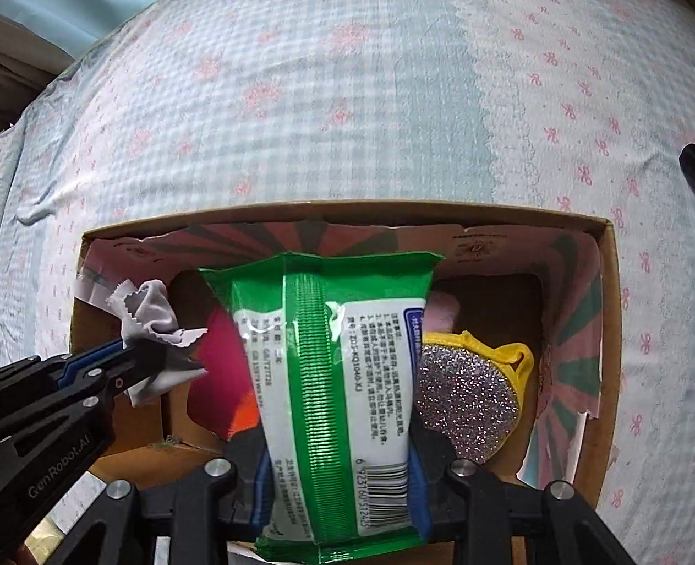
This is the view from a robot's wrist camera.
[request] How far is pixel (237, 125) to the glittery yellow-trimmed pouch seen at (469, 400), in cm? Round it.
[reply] It comes to 30 cm.
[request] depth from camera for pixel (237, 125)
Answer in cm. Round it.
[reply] The camera is 29 cm from pixel (237, 125).
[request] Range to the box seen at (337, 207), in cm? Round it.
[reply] Around 14 cm.
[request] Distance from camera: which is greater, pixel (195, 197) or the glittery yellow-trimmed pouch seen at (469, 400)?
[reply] Farther: pixel (195, 197)
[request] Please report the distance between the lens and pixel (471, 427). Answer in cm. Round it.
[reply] Maybe 16 cm.
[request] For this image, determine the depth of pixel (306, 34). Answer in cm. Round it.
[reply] 29 cm from the camera.
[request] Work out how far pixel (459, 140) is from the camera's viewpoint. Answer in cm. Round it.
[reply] It's about 24 cm away.
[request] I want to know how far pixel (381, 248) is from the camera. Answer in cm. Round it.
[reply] It's about 17 cm away.
